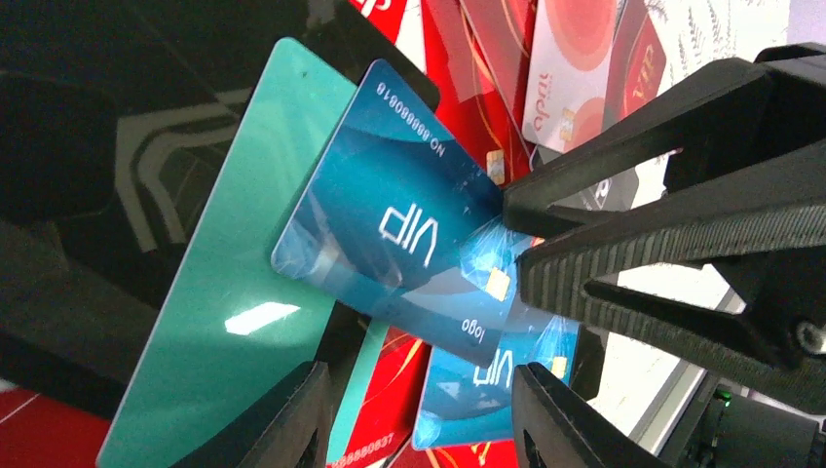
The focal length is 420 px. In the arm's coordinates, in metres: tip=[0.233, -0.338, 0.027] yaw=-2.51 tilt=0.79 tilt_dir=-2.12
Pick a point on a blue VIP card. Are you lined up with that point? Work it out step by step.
Blue VIP card: at (399, 199)
Spot straight below the gripper: (372, 358)
Gap right in the image ≈ 0.009 m
Gap up in the image ≈ 0.041 m
Image right, in the arm's axes = (cos(yaw), sin(yaw)) = (cos(-2.51), sin(-2.51)) = (-0.807, -0.590)
Image up, in the arm's axes = (-sin(yaw), cos(yaw)) = (0.590, -0.807)
Move = gap right * image right + gap up * image up = 0.009 * (-0.807, -0.590) + 0.041 * (0.590, -0.807) = (0.017, -0.038) m
Target = tip + move = (0.233, -0.338) + (0.017, -0.038) = (0.250, -0.376) m
Length of the move = sqrt(0.017^2 + (-0.038)^2) = 0.042 m
Lined up (within 0.02 m)? 0.042 >= 0.02, so no
